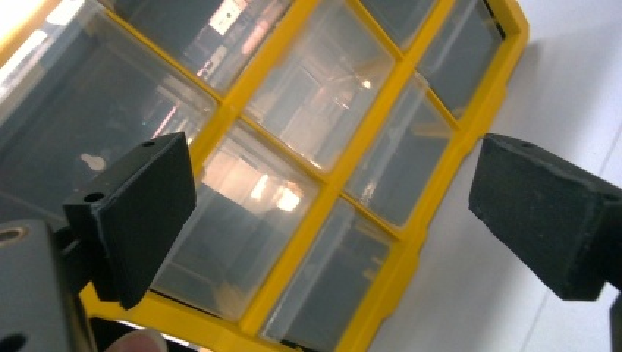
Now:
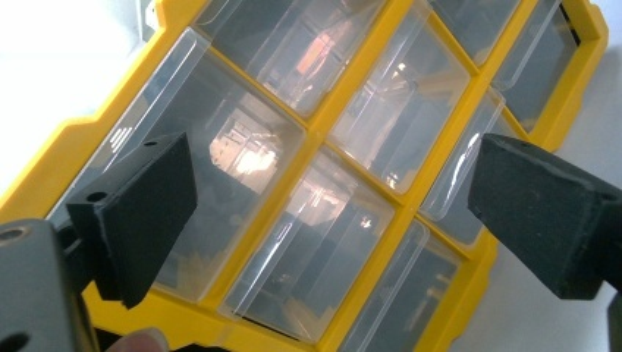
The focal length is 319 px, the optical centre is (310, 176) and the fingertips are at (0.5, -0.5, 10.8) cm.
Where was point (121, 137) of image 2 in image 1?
[7, 97]
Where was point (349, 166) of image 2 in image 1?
[269, 142]
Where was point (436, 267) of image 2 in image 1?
[366, 247]
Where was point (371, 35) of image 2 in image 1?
[291, 8]
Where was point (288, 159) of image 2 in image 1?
[201, 129]
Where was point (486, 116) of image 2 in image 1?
[411, 99]
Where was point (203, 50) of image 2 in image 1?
[96, 11]
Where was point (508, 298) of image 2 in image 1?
[434, 276]
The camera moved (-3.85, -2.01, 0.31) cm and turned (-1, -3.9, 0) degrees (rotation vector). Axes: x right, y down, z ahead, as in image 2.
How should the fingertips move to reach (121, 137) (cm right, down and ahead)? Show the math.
Same point in image 1: (7, 97)
Lens distortion: small
Corrected for the turn = (7, 97) rotated by (1, 3.9, 0) degrees = (45, 96)
Parallax in x = 45 - 121 = -76 px
Pixels from centre = 45 - 310 = -265 px
Depth = (focal length * move right - pixels from centre * move ahead) / parallax = (319 * (-3.85) - (-265) * 0.31) / (-76) = (-1228.15 - (-82.15)) / (-76) = -1146 / (-76) = 15.1 cm
Right of the camera: about -9.1 cm
Down from the camera: about -1.8 cm
Offset = (right, down, depth) - fingertips = (-9.1, -1.8, 15.1) - (0.5, -0.5, 10.8) = (-9.6, -1.3, 4.3) cm
Between the fingers? no
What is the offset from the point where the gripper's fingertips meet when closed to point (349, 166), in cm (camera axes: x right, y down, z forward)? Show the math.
Same point in image 1: (269, 142)
Lens distortion: small
Corrected for the turn = (269, 142) rotated by (1, 3.9, 0) degrees = (291, 137)
Parallax in x = 291 - 349 = -58 px
Pixels from centre = 291 - 310 = -19 px
Depth = (focal length * move right - pixels from centre * move ahead) / parallax = (319 * (-3.85) - (-19) * 0.31) / (-58) = (-1228.15 - (-5.89)) / (-58) = -1222.26 / (-58) = 21.1 cm
Right of the camera = (x - centre x) * depth / focal length = (349 - 310) * 21.1 / 319 = 2.6 cm
Down from the camera = (y - centre y) * depth / focal length = (166 - 176) * 21.1 / 319 = -0.7 cm
Offset = (right, down, depth) - fingertips = (2.6, -0.7, 21.1) - (0.5, -0.5, 10.8) = (2.1, -0.2, 10.3) cm
Between the fingers? no
